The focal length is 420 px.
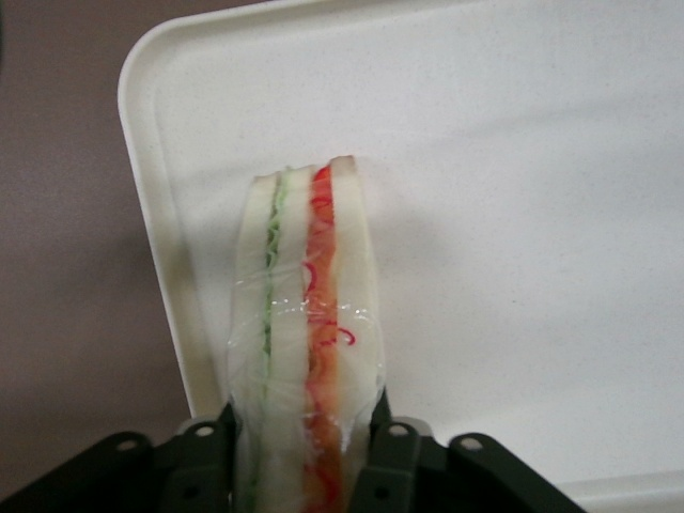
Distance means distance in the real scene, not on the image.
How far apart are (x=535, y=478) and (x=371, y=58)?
16.9cm

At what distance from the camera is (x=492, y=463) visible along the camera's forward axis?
0.330ft

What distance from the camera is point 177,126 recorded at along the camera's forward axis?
7.45 inches

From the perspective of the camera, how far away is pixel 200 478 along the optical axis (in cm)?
9.0

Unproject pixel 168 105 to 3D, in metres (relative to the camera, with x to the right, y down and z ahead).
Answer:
(-0.080, -0.071, 0.187)

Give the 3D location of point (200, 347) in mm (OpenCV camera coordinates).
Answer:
(-73, 43, 208)

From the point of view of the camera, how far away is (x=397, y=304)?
203 mm

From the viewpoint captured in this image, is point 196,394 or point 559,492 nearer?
point 559,492

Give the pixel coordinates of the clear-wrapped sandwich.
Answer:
(305, 320)

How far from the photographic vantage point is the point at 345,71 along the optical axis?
7.25 inches

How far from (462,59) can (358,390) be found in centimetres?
14.8

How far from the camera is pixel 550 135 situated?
187mm

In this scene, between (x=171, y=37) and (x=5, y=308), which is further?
(x=5, y=308)

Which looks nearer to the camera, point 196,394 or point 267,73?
point 267,73

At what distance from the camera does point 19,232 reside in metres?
0.202

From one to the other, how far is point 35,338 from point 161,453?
148mm

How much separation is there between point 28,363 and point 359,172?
0.197 meters

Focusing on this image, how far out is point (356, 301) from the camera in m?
0.138
